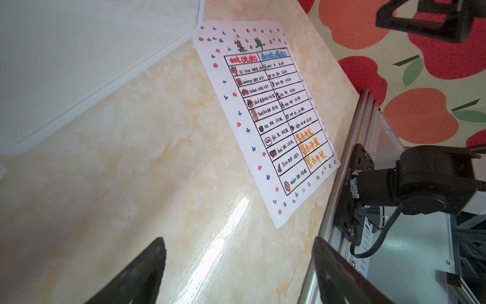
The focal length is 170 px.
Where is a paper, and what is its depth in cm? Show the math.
Pixel: (245, 53)
Endpoints: (231, 21), (308, 196)
Apparent span = √((308 - 231)² + (196 - 21)²) = 191 px
True span ≈ 29.7 cm
Depth = focal length · true span / apparent span = 170 · 29.7 / 191 = 26.4 cm
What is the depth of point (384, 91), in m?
0.488
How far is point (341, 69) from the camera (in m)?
0.445
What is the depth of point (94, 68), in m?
0.140
